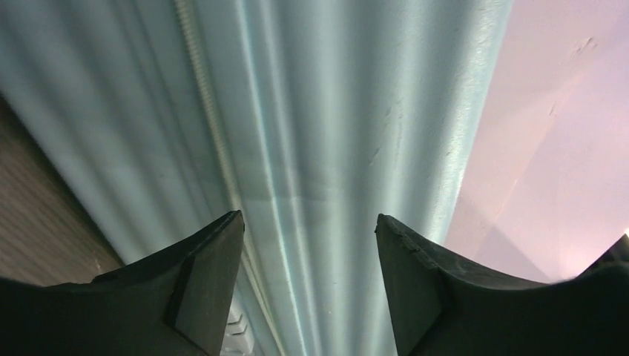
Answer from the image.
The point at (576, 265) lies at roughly 1016 millimeters from the camera.
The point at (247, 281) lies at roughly 208 millimeters from the camera.
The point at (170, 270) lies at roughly 79 millimeters from the camera.
